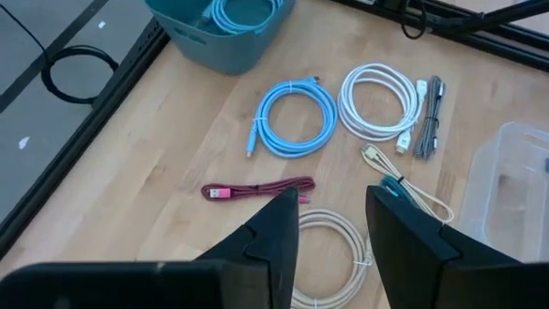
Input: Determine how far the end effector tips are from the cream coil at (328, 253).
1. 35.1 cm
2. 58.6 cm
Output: 1.
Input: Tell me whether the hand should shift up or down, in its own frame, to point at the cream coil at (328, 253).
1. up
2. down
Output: 2.
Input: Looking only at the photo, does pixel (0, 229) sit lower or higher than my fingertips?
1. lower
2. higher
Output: 1.
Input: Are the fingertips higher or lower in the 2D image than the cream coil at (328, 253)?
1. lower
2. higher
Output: 2.
